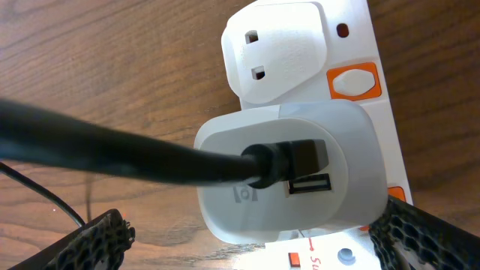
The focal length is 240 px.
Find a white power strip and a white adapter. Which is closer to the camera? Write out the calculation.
White power strip: pixel (302, 57), depth ≈ 10.6 cm
White adapter: pixel (250, 216), depth ≈ 8.4 cm
Comparison: 8.4 < 10.6
Closer to the camera: white adapter
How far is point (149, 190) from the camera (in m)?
0.17
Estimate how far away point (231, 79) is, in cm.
11.9
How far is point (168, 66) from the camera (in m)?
0.17
